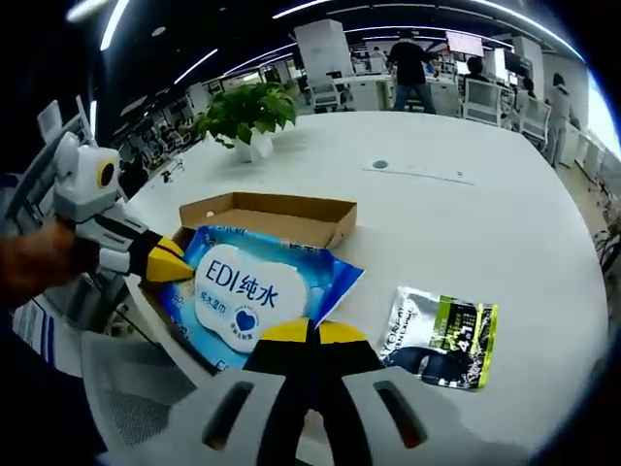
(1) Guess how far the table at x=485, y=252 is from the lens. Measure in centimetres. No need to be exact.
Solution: Roughly 24 cm.
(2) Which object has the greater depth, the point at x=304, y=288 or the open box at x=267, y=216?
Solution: The open box at x=267, y=216, it's more distant.
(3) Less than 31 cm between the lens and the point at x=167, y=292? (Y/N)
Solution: Y.
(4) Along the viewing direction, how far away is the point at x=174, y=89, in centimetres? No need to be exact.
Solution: About 410 cm.
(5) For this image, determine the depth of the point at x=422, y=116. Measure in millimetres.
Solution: Looks like 723 mm.
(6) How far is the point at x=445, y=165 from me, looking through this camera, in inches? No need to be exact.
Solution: Roughly 17 in from the viewpoint.
